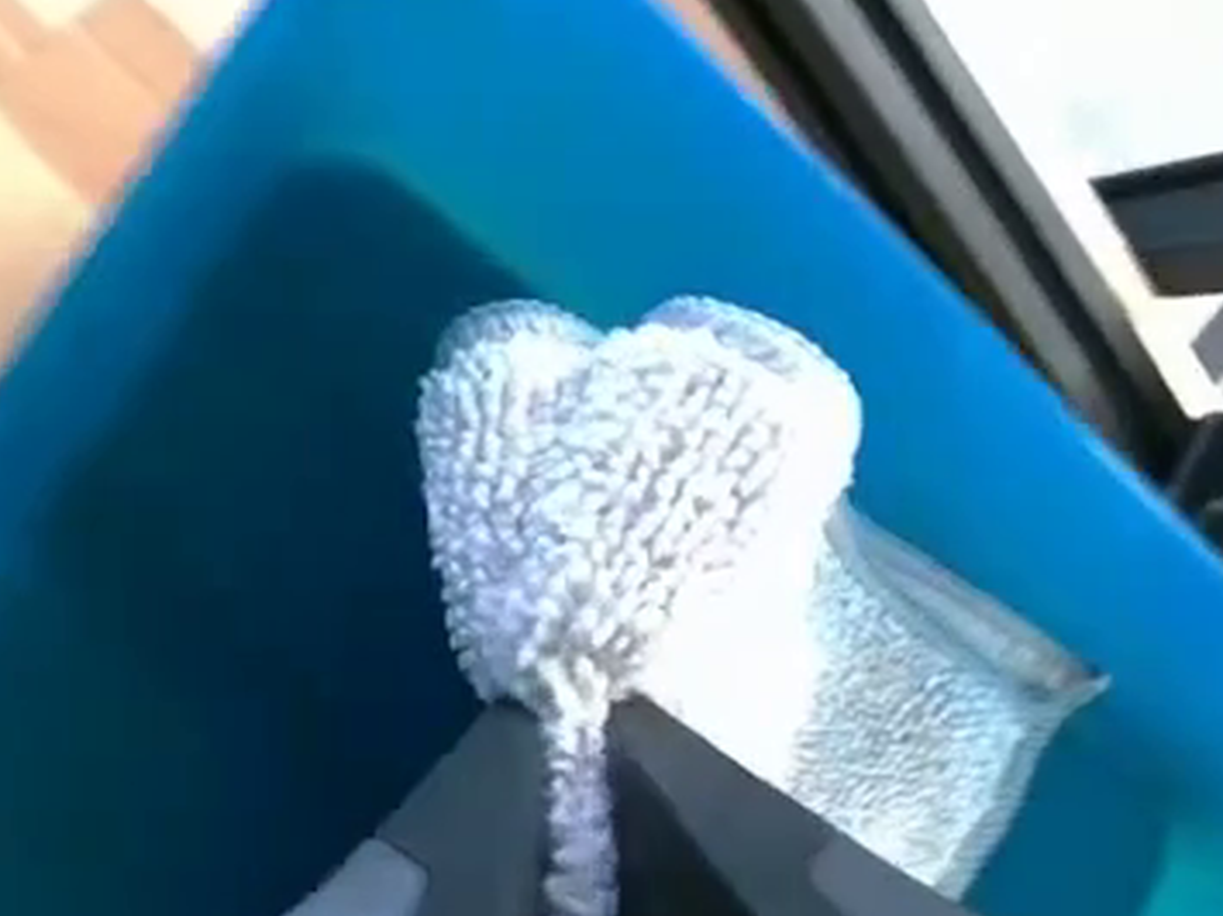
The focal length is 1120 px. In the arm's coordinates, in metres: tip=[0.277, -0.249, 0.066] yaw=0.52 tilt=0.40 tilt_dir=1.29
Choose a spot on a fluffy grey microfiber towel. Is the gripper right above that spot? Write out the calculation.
Fluffy grey microfiber towel: pixel (680, 476)
Going straight down, the gripper lands at: (397, 626)
Gap right in the image: about 0.014 m
Gap up in the image: about 0.026 m
Image right, in the arm's axes = (cos(yaw), sin(yaw)) = (cos(0.52), sin(0.52)) = (0.868, 0.497)
Image up, in the arm's axes = (-sin(yaw), cos(yaw)) = (-0.497, 0.868)
Move = gap right * image right + gap up * image up = 0.014 * (0.868, 0.497) + 0.026 * (-0.497, 0.868) = (-0.001, 0.030) m
New position = tip + move = (0.277, -0.249) + (-0.001, 0.030) = (0.276, -0.219) m
Distance to move = sqrt((-0.001)^2 + 0.030^2) = 0.030 m
Lined up (within 0.02 m)? 0.030 >= 0.02, so no
